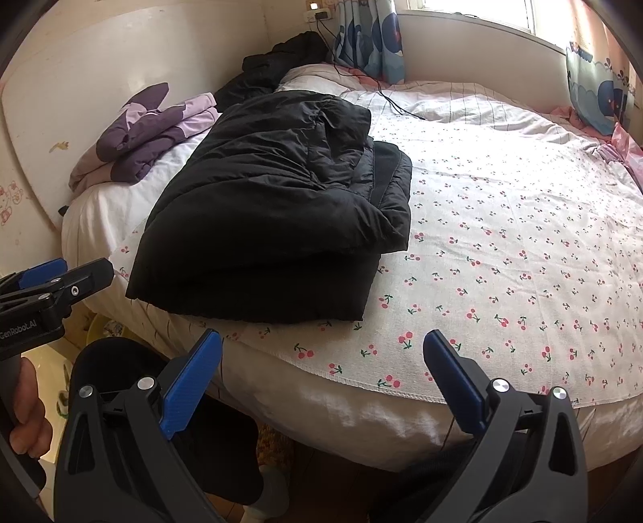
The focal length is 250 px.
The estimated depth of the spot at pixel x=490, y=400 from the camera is 5.5 cm.
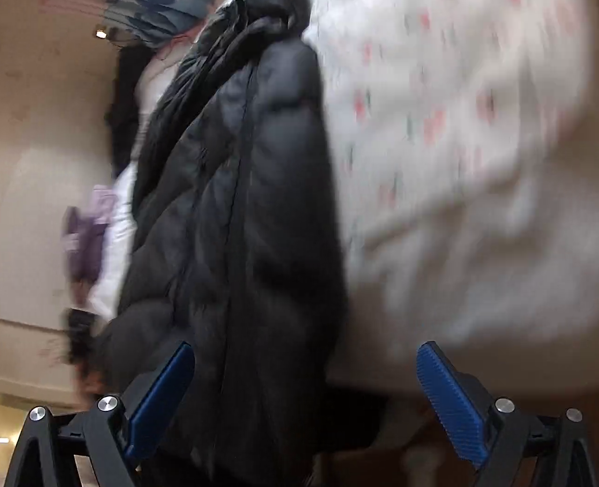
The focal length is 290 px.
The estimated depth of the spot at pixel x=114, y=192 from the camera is 87.1 cm.
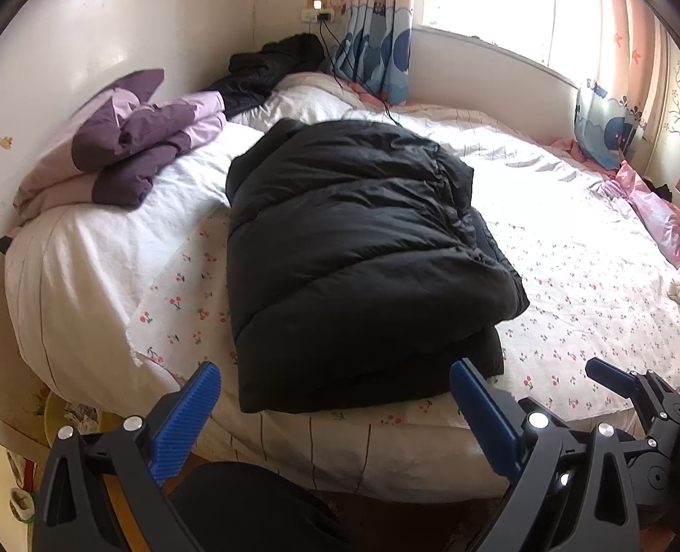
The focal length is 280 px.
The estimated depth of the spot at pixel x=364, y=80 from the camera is 96.3 cm.
